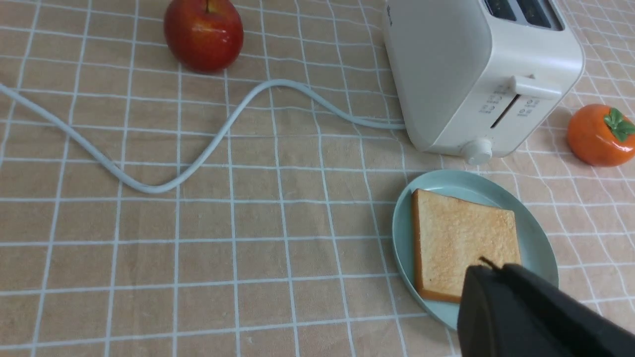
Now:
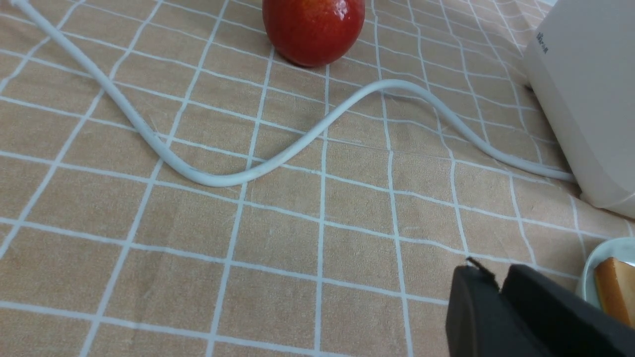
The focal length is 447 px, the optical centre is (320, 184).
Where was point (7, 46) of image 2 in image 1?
out of view
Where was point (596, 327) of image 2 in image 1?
on the gripper
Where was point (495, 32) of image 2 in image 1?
out of view
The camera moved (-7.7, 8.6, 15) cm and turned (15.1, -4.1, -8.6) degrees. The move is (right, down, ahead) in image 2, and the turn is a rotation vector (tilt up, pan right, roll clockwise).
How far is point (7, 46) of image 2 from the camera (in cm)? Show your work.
In image 1: out of view, so can't triangulate
Depth by eye ≈ 25.8 cm
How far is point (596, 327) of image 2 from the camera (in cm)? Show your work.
In image 1: it moves with the camera, so can't triangulate
Depth by eye ≈ 8.8 cm
